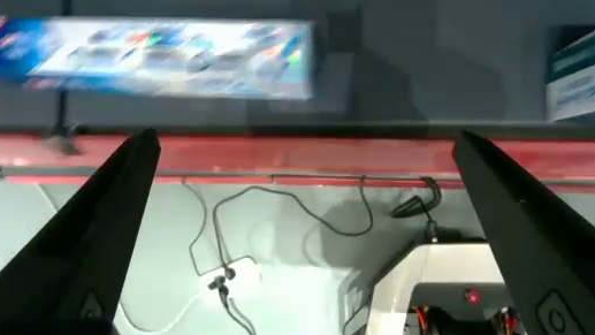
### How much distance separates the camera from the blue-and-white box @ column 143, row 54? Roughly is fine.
Its depth is about 21 cm.

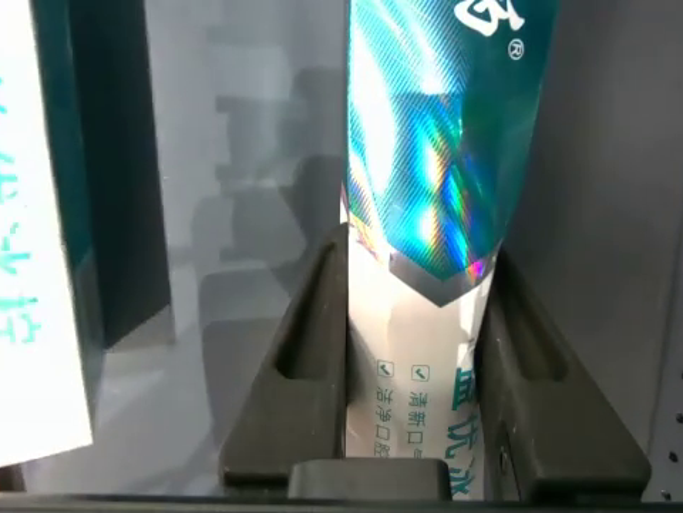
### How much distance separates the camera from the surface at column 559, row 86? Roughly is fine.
Its depth is about 18 cm.

